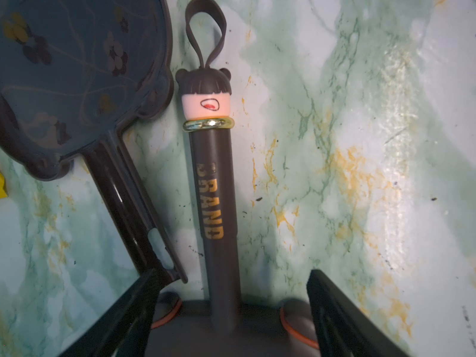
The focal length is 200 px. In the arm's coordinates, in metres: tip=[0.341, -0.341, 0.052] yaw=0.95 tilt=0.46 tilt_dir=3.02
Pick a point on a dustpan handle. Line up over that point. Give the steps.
Dustpan handle: at (131, 216)
Spot straight below the gripper: (241, 250)
Error right in the picture ≈ -0.075 m
Error up in the picture ≈ 0.016 m
Picture right, in the arm's axes = (cos(yaw), sin(yaw)) = (cos(0.95), sin(0.95)) = (0.582, 0.813)
Picture up, in the arm's axes = (-sin(yaw), cos(yaw)) = (-0.813, 0.582)
Move = error right × picture right + error up × picture up = -0.075 × (0.582, 0.813) + 0.016 × (-0.813, 0.582) = (-0.057, -0.052) m
New position = tip + move = (0.341, -0.341) + (-0.057, -0.052) = (0.284, -0.393) m
Distance to move = √((-0.057)² + (-0.052)²) = 0.077 m
Lined up to begin with (within 0.02 m)? 0.077 ≥ 0.02, so no
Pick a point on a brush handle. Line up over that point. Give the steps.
Brush handle: at (212, 185)
Spot straight below the gripper: (241, 250)
Error right in the picture ≈ -0.014 m
Error up in the picture ≈ 0.040 m
Picture right, in the arm's axes = (cos(yaw), sin(yaw)) = (cos(0.95), sin(0.95)) = (0.582, 0.813)
Picture up, in the arm's axes = (-sin(yaw), cos(yaw)) = (-0.813, 0.582)
Move = error right × picture right + error up × picture up = -0.014 × (0.582, 0.813) + 0.040 × (-0.813, 0.582) = (-0.041, 0.012) m
New position = tip + move = (0.341, -0.341) + (-0.041, 0.012) = (0.300, -0.329) m
Distance to move = √((-0.041)² + 0.012²) = 0.043 m
Lined up to begin with (within 0.02 m)? 0.043 ≥ 0.02, so no
